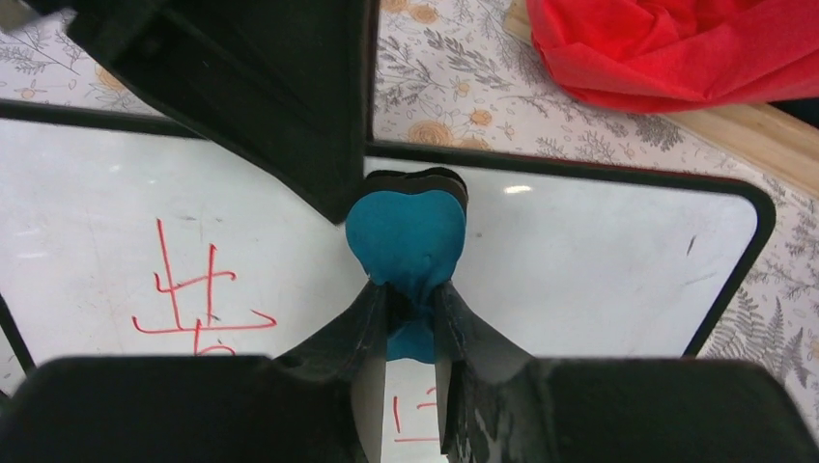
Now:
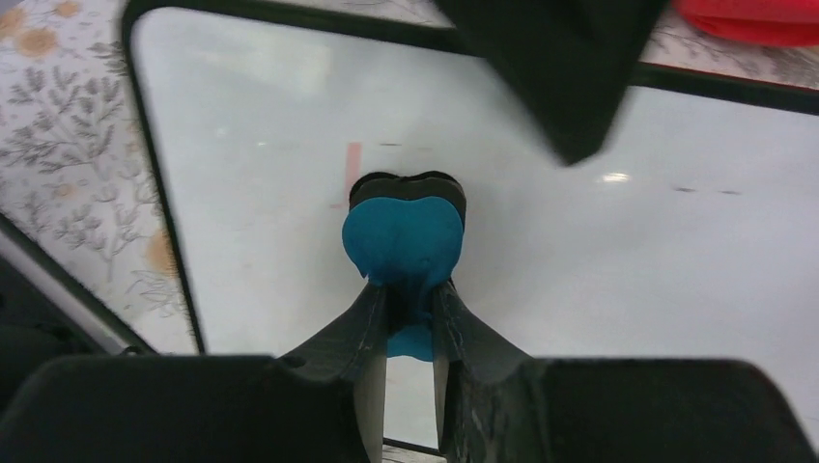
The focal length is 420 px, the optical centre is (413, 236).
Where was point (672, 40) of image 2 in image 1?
[551, 105]
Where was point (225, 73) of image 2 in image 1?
[47, 174]
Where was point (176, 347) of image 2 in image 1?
hidden
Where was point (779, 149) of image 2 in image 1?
[536, 226]
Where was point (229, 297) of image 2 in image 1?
hidden
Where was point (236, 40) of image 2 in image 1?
[53, 147]
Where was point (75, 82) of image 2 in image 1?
out of view
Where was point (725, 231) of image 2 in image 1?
[522, 292]
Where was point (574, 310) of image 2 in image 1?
[411, 366]
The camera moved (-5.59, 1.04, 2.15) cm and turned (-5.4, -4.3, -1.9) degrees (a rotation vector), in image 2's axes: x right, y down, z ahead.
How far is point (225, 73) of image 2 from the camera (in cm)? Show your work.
Same point in image 1: (47, 174)
Lens distortion: small
Corrected for the turn = (47, 174) rotated by (5.4, 4.3, 1.9) degrees = (96, 127)
Disparity in x = 96 - 225 = -129 px
Pixels from centre = 96 - 413 = -317 px
Depth = (focal length * move right - pixels from centre * move ahead) / disparity = (420 * (-5.59) - (-317) * 2.15) / (-129) = (-2347.8 - (-681.55)) / (-129) = -1666.25 / (-129) = 12.9 cm
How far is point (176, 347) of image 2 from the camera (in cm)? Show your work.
Same point in image 1: hidden, so can't triangulate
Depth: about 26.0 cm
